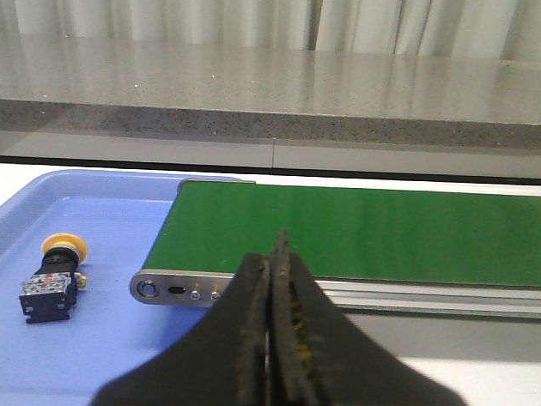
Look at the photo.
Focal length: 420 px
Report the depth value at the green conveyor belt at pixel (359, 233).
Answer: That's 14.3 in.
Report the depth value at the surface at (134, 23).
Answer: That's 43.3 in.
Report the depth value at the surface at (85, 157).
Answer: That's 24.4 in.
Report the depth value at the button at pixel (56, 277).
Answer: That's 13.6 in.
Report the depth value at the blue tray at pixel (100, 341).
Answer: That's 13.0 in.
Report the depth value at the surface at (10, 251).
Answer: That's 16.6 in.
